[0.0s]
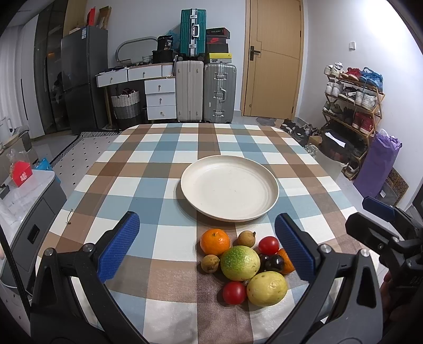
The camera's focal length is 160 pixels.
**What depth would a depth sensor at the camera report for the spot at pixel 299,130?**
172.3 centimetres

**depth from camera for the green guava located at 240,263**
16.4 centimetres

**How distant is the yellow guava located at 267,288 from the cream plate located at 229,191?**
21.7 centimetres

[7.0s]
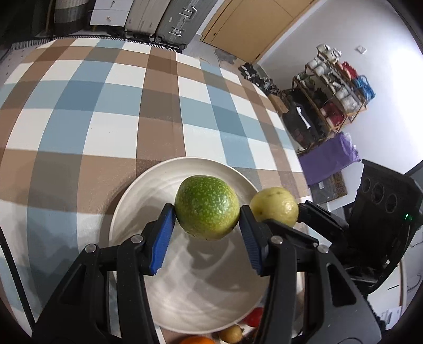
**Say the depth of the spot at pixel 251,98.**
40.4 centimetres

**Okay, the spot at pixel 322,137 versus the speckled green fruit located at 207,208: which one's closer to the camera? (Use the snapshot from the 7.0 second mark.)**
the speckled green fruit located at 207,208

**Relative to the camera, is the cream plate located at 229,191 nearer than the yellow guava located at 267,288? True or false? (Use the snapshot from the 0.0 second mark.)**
false

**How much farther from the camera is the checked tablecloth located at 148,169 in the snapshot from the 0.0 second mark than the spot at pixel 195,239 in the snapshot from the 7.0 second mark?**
22.5 centimetres

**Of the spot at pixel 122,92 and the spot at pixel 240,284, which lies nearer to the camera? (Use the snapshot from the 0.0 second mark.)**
the spot at pixel 240,284

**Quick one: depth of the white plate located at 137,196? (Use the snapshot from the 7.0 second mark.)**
14.2 centimetres

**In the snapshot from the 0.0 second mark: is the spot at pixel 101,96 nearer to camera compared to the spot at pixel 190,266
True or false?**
false

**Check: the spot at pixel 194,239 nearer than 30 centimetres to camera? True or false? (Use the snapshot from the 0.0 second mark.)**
true

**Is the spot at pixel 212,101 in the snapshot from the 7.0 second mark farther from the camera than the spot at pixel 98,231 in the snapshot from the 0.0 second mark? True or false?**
true

